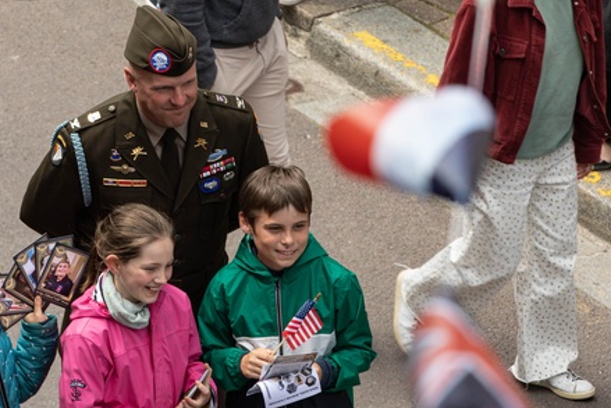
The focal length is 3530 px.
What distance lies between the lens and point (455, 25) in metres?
12.2

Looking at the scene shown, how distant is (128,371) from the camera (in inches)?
382

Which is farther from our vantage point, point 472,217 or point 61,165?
point 472,217

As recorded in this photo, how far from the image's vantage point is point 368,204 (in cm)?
1554

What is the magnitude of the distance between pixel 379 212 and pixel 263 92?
204 centimetres

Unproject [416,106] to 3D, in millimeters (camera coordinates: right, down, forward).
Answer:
(131, -115, 4169)

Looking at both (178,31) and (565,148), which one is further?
(565,148)

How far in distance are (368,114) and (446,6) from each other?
14257 mm

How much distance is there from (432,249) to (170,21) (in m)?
4.81

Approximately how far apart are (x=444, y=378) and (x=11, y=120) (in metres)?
12.1

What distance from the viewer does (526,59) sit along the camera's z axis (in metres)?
12.1

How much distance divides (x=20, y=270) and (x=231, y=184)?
3.06ft

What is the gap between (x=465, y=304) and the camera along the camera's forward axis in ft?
43.1

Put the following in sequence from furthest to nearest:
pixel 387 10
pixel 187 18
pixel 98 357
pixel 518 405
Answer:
pixel 387 10, pixel 187 18, pixel 98 357, pixel 518 405

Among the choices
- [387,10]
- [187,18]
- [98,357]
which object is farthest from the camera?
[387,10]

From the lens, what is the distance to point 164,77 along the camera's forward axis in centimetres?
1016

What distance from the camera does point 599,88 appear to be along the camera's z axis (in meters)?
12.5

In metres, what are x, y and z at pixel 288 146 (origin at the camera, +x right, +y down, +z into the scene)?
(-0.07, -0.24, 14.79)

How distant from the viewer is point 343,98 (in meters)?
17.3

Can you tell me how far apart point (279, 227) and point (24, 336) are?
2.53 feet

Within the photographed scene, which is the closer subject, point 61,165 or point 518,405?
point 518,405

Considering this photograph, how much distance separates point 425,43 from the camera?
57.9ft

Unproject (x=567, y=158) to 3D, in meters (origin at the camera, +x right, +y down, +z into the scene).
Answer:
(0.94, -0.17, 12.76)
